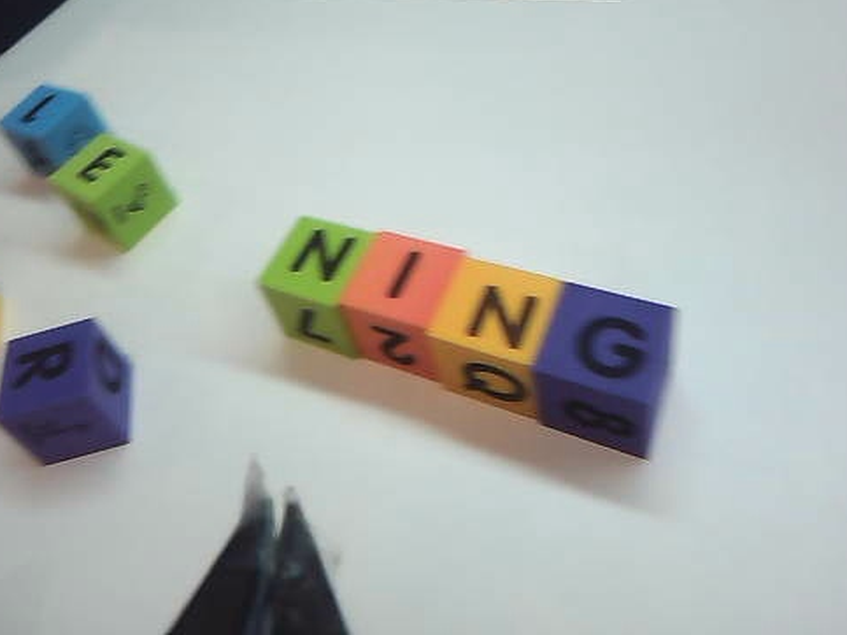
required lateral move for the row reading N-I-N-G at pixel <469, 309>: right
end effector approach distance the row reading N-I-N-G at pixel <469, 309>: 24 centimeters
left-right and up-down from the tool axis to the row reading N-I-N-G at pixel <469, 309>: 6 centimeters to the right, 16 centimeters down
